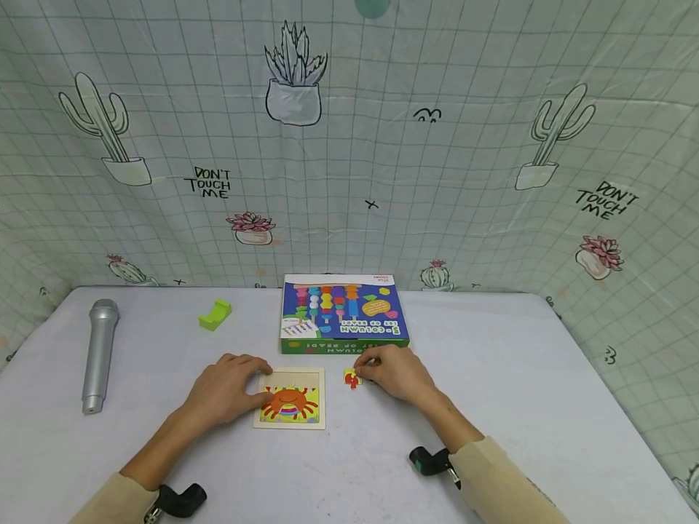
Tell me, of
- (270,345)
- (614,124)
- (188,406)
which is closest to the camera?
(188,406)

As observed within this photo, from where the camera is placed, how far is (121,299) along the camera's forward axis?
0.659 metres

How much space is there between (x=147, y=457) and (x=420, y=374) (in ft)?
1.220

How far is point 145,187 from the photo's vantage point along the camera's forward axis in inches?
20.00

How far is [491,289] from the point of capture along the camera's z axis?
80.1 cm

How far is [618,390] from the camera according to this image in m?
0.628

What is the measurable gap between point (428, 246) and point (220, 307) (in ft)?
1.348

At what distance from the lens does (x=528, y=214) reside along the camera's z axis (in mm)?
637

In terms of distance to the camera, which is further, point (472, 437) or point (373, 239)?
point (373, 239)

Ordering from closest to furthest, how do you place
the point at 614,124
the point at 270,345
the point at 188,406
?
the point at 188,406 < the point at 614,124 < the point at 270,345

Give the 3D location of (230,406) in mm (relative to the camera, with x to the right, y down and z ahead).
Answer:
(-162, 221, 470)

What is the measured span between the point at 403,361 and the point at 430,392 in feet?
0.209

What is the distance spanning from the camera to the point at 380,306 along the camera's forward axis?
0.665 meters

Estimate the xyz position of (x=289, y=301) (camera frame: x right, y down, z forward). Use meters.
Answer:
(-0.112, 0.081, 0.653)

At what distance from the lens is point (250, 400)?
20.05 inches

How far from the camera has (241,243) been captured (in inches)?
24.99

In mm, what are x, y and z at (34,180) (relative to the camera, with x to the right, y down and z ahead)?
(-464, -135, 476)

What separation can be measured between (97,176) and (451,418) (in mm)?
616

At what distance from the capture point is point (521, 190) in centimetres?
59.5

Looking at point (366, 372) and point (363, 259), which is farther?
point (363, 259)

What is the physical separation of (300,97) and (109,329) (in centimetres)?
53.4

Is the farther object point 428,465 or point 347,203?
point 347,203

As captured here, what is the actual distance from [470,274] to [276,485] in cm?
53.0
